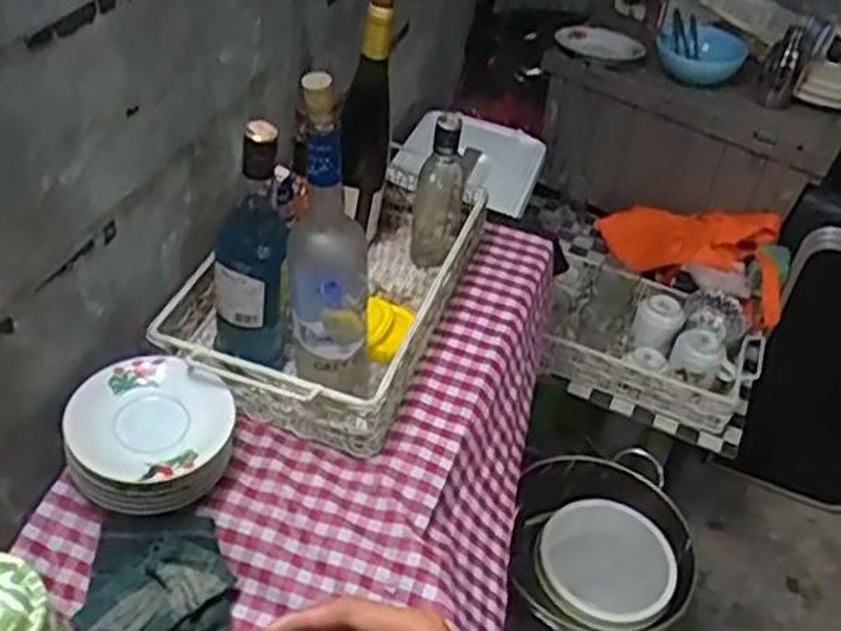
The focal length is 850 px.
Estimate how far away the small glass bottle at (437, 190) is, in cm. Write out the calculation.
Edges: (445, 112), (432, 267)
Actual size: about 19.4 cm
Size in the image = sqrt((445 - 432)^2 + (267 - 112)^2) = 156 px
Distance = focal length * actual size / size in the image = 850 * 19.4 / 156 = 105.7 cm
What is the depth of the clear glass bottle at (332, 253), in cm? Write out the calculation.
Edges: (324, 72), (330, 388)
Actual size: about 29.3 cm
Size in the image = sqrt((330 - 324)^2 + (388 - 72)^2) = 316 px
Distance = focal length * actual size / size in the image = 850 * 29.3 / 316 = 78.8 cm
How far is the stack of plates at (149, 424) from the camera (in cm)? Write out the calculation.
Edges: (62, 426), (235, 426)
Actual size: about 16.7 cm
Size in the image = 235 - 62 = 173 px
Distance = focal length * actual size / size in the image = 850 * 16.7 / 173 = 82.1 cm
